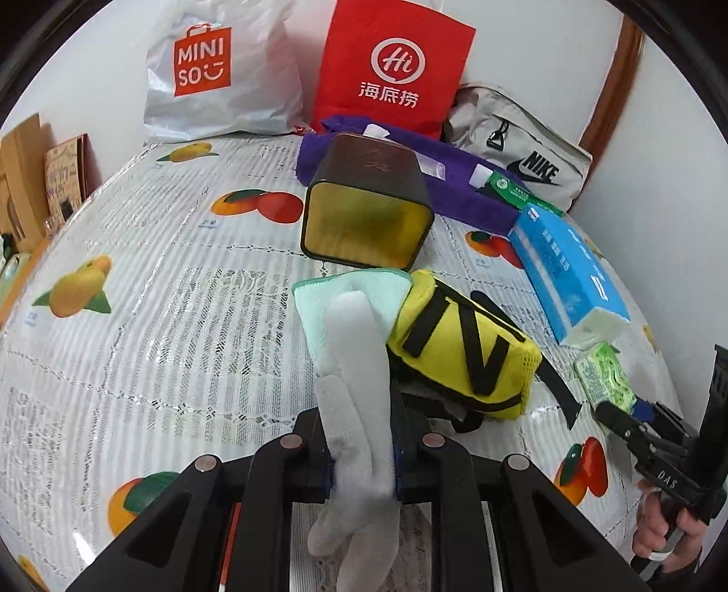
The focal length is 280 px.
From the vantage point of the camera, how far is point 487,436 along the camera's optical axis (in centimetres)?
13.8

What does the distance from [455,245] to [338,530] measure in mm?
247

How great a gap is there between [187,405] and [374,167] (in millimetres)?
183

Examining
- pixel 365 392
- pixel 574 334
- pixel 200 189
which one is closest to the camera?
pixel 365 392

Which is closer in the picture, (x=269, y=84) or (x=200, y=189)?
(x=200, y=189)

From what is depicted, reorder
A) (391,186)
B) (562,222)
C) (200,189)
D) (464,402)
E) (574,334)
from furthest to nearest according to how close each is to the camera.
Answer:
(562,222) → (200,189) → (574,334) → (391,186) → (464,402)

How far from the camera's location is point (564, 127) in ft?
1.272

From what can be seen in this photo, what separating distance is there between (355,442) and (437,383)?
0.069 meters

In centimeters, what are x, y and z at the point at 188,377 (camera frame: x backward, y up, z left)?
(-12.0, -3.1, 8.7)

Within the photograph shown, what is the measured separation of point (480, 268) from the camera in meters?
0.240

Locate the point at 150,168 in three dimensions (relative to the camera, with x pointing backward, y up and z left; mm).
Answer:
(-236, 183, 259)

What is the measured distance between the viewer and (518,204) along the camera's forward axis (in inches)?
12.93

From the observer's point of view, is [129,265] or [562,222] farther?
[562,222]

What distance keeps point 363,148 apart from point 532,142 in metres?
0.405

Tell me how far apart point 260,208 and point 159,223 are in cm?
9.3

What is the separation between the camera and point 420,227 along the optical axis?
0.557ft

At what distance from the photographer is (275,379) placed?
0.133 meters

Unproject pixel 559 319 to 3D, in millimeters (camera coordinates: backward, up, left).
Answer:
(-205, -3, -180)

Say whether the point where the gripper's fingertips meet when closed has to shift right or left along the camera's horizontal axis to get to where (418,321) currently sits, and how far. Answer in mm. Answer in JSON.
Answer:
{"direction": "right", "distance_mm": 31}

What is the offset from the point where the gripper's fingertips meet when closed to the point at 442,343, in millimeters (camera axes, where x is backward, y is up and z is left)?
(-10, 21, -43)

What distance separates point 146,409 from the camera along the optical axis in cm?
10.3

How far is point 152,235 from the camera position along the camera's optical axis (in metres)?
0.174

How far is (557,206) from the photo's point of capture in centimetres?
45.3

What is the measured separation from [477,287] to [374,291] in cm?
11.9

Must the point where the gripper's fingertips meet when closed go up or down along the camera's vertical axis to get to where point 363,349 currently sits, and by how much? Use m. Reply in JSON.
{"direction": "up", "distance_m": 0.022}

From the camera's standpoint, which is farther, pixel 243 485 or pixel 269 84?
pixel 269 84

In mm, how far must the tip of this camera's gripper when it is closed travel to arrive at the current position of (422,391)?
35
